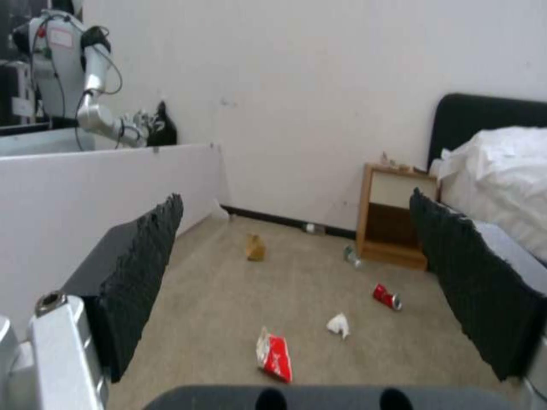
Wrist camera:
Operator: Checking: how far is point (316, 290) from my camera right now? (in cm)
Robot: Point (316, 290) sits about 130.3 cm away.
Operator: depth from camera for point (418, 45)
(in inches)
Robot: 70.4 in from the camera.
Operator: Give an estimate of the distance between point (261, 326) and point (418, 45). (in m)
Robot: Roughly 1.679 m in a straight line.
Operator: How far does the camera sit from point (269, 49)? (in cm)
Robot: It's roughly 199.6 cm from the lens.
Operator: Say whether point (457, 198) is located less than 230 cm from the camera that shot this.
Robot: yes
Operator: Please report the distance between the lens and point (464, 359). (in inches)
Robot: 39.1 in or so.
